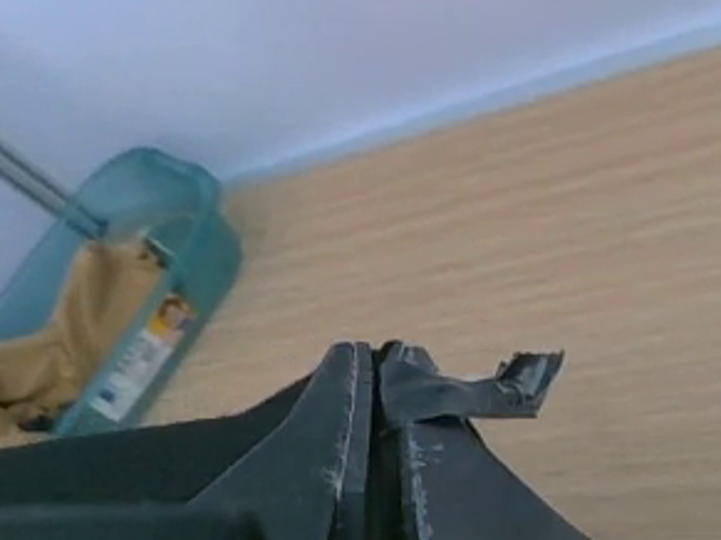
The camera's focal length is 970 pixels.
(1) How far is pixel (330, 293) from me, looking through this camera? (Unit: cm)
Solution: 87.4 cm
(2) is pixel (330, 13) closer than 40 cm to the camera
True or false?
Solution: False
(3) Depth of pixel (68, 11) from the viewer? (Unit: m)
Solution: 0.906 m
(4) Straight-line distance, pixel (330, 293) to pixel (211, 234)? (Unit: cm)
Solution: 13.8 cm
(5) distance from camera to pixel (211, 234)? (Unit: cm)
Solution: 92.7 cm
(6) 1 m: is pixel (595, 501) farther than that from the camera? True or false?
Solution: False
